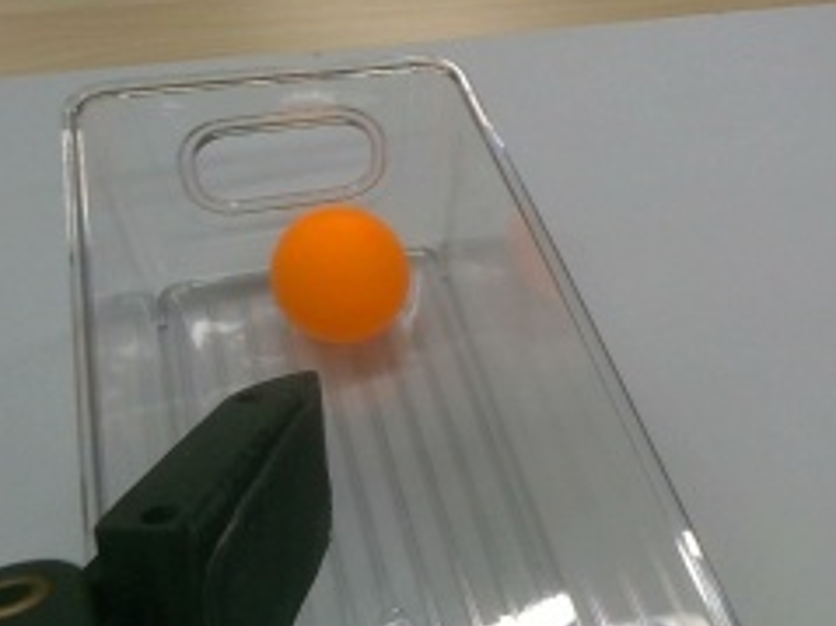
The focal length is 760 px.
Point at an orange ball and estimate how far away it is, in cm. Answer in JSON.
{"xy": [341, 264], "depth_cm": 21.6}
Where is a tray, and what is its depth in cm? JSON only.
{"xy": [515, 613], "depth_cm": 20.2}
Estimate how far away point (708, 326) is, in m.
0.266
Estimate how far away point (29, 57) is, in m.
0.324
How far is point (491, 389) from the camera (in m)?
0.239
